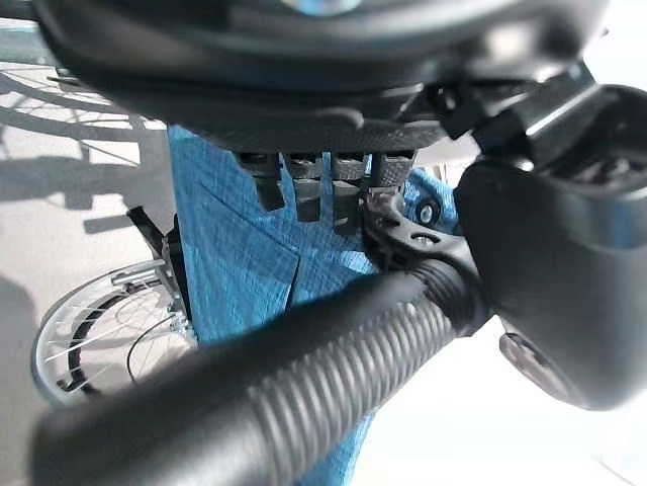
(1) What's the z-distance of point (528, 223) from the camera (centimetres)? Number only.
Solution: 6.6
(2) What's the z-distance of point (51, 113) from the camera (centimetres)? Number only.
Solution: 65.0
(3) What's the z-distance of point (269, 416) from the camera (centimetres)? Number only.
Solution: 5.4
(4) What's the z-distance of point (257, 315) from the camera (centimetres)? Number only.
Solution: 19.4
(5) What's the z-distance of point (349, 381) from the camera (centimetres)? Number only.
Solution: 6.2
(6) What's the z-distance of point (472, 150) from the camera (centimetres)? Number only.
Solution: 17.0
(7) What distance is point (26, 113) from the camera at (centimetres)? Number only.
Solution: 63.0
